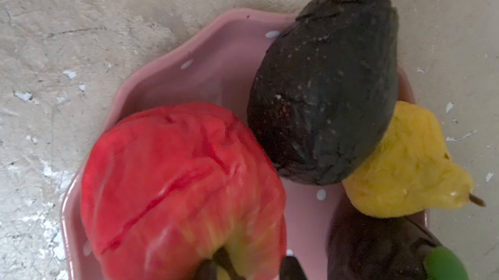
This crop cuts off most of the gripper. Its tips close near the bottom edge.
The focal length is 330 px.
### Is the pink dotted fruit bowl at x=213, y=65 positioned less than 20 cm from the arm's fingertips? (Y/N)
Y

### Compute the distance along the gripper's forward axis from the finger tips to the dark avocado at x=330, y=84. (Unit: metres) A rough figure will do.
0.04 m

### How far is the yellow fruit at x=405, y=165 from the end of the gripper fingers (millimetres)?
89 mm

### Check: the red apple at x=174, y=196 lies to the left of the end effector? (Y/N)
Y

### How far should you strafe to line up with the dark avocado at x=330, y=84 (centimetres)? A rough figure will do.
Right 3 cm

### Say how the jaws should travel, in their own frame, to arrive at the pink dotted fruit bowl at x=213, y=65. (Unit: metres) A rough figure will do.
Left 0.01 m, up 0.03 m and forward 0.08 m

